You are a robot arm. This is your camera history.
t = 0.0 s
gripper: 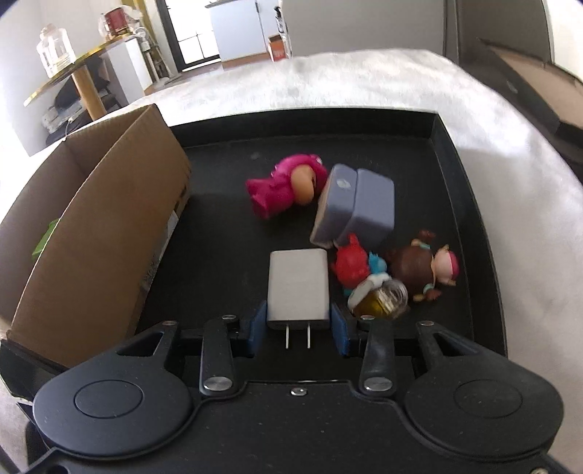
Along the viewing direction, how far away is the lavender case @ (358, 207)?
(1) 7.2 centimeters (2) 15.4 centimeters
(2)
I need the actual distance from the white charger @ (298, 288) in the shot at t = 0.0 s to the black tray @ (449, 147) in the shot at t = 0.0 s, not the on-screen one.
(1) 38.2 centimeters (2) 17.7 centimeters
(2)
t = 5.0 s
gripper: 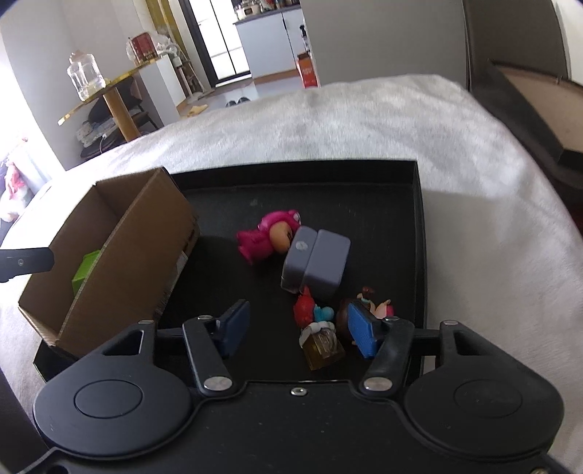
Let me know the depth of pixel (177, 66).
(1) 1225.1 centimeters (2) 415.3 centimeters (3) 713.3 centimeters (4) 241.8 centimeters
(4)
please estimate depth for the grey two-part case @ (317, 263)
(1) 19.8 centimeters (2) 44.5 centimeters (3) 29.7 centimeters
(1)
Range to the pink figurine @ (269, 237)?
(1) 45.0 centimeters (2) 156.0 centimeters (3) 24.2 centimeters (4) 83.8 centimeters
(3)
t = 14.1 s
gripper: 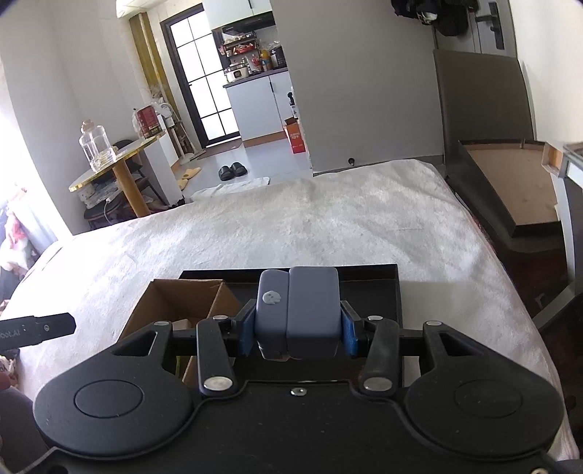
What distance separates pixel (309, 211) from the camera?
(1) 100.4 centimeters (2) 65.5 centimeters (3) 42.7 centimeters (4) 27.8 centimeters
(2)
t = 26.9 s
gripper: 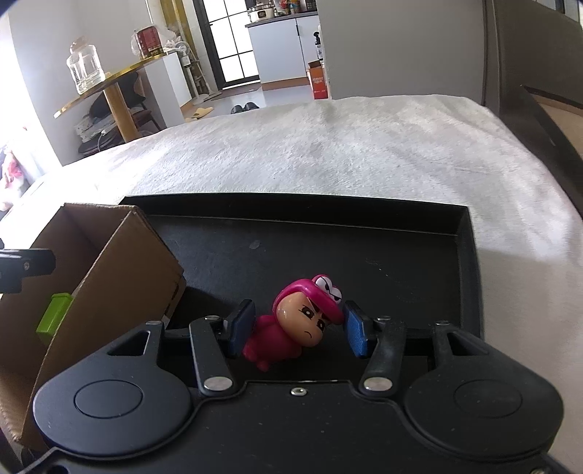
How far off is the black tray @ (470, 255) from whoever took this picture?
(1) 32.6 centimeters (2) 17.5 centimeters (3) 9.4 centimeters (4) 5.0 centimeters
(2)
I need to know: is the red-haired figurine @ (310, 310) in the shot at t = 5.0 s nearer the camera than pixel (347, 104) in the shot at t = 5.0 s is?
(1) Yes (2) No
(1)
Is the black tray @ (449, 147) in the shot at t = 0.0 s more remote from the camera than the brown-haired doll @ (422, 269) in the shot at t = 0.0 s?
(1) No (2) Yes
(2)
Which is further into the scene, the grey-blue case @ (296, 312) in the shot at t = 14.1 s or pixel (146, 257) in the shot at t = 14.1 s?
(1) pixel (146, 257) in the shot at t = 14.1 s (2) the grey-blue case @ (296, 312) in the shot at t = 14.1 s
(1)
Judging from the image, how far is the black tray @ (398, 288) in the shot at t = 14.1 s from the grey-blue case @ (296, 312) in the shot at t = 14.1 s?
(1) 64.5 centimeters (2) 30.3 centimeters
(2)
